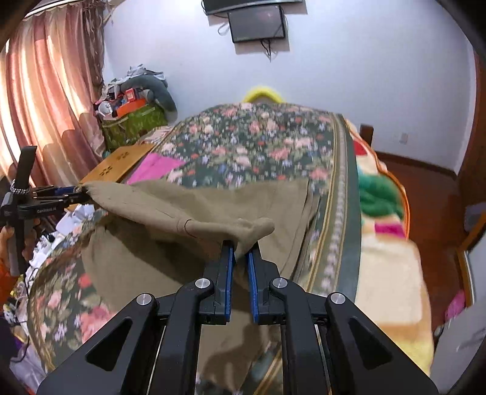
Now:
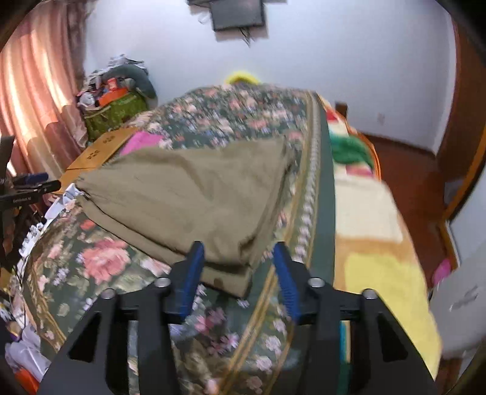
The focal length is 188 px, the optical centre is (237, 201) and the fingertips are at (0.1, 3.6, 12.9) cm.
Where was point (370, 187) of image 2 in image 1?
[399, 254]
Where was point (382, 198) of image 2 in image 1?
[409, 268]
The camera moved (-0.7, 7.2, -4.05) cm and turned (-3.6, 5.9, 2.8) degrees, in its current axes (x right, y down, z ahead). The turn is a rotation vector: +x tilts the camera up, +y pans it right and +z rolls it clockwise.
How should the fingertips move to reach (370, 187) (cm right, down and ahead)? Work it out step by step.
Same point in image 1: (399, 254)
Lens distortion: too large to triangulate
Estimated depth ≈ 24.0 cm
Right of the camera ≈ 20.7 cm
Down from the camera ≈ -2.3 cm
Offset = (right, down, depth) − fingertips = (20.7, -2.3, 24.0) − (0.1, 3.6, 12.9) = (20.6, -5.9, 11.1) cm
Is that point where the fingertips would close? no
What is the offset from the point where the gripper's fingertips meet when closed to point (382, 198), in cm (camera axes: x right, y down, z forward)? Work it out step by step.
Same point in image 1: (409, 268)
Lens distortion: too large to triangulate
Estimated depth ≈ 22.4 cm
Right of the camera ≈ 22.1 cm
Down from the camera ≈ -0.5 cm
Offset = (right, down, depth) − fingertips = (22.1, -0.5, 22.4) − (0.1, 3.6, 12.9) = (22.0, -4.1, 9.5) cm
Is that point where the fingertips would close? no
